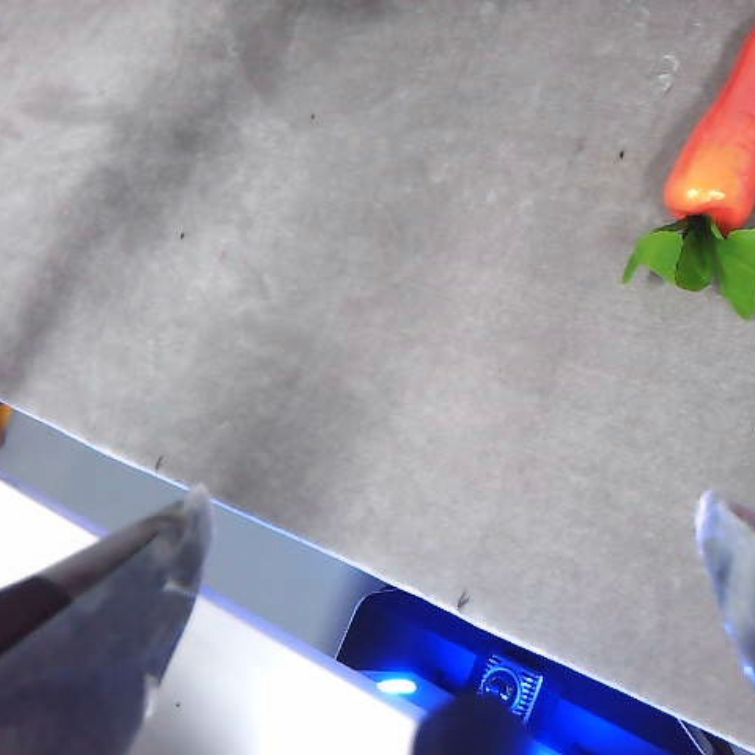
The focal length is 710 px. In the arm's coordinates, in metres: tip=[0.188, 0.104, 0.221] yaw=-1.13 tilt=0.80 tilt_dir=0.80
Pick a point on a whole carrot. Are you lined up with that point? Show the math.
Whole carrot: pixel (735, 118)
Where the gripper would land if lowered straight down: (619, 594)
Gap right in the picture ≈ 0.074 m
Gap up in the picture ≈ 0.208 m
Picture right, in the arm's axes = (cos(yaw), sin(yaw)) = (cos(-1.13), sin(-1.13)) = (0.427, -0.904)
Picture up, in the arm's axes = (-sin(yaw), cos(yaw)) = (0.904, 0.427)
Move = gap right * picture right + gap up * picture up = 0.074 * (0.427, -0.904) + 0.208 * (0.904, 0.427) = (0.220, 0.022) m
Goal = tip + move = (0.188, 0.104) + (0.220, 0.022) = (0.408, 0.126) m
Length of the move = sqrt(0.220^2 + 0.022^2) = 0.221 m
Lined up (within 0.02 m)? 0.221 >= 0.02, so no
